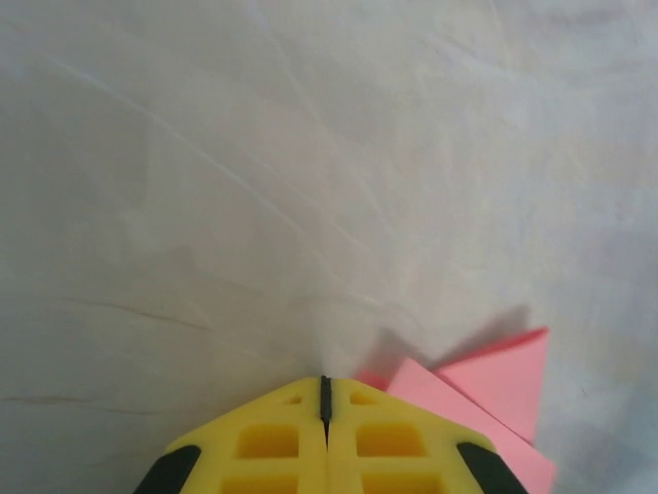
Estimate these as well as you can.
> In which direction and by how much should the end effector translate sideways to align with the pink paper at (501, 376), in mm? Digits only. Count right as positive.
57
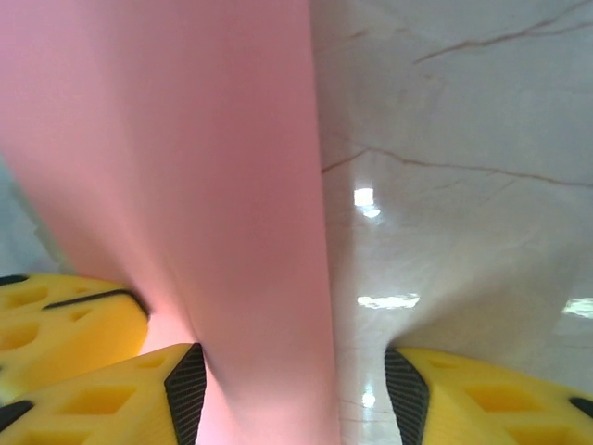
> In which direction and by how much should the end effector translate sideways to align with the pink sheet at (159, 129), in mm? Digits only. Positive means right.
-25
